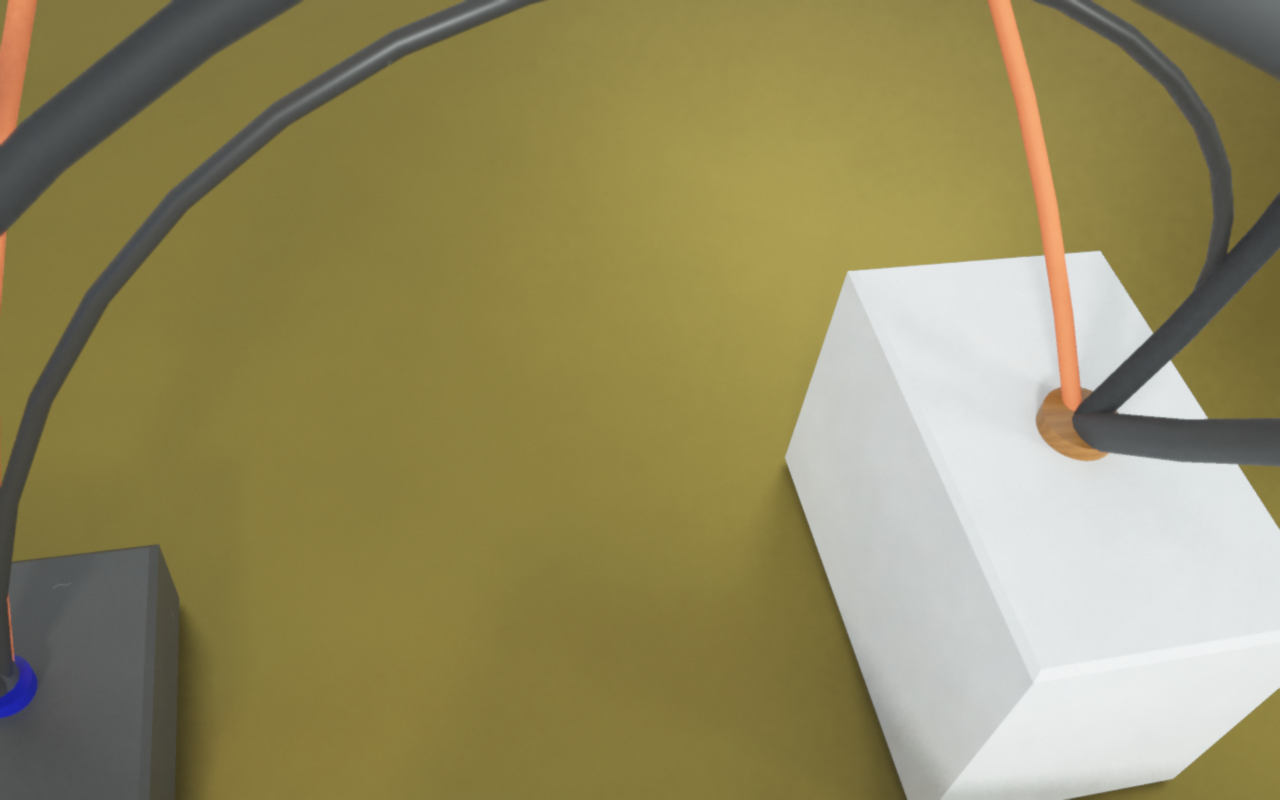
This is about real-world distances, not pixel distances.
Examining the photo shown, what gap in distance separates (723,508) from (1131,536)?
0.456 feet

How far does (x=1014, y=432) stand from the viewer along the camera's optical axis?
0.302 meters

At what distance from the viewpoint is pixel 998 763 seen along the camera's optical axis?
298 millimetres

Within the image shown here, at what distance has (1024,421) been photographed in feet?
0.999

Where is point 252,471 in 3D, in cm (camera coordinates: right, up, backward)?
(-12.4, -2.3, -38.0)

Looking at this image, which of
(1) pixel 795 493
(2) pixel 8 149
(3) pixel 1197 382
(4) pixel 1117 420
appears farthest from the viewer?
(3) pixel 1197 382

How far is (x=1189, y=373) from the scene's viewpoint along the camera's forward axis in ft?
1.488

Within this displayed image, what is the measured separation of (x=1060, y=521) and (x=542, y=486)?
0.552ft

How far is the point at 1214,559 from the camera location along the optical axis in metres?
0.283

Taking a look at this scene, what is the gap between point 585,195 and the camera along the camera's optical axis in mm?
481

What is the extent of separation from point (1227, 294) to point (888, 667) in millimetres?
136

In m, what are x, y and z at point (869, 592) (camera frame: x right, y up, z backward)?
(0.066, -0.056, -0.344)

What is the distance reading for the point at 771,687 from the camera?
0.352 meters

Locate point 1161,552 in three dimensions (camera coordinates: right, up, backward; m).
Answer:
(0.124, -0.036, -0.283)

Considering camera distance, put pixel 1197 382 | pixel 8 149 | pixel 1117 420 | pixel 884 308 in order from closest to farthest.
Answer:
1. pixel 8 149
2. pixel 1117 420
3. pixel 884 308
4. pixel 1197 382

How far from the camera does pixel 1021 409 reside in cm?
30.7

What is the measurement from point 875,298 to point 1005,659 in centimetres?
10.6

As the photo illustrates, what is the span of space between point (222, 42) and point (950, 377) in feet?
0.722

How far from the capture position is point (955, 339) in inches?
12.63

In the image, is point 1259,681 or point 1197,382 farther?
point 1197,382

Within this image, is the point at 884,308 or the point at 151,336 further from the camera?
the point at 151,336

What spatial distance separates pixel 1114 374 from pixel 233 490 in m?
0.261
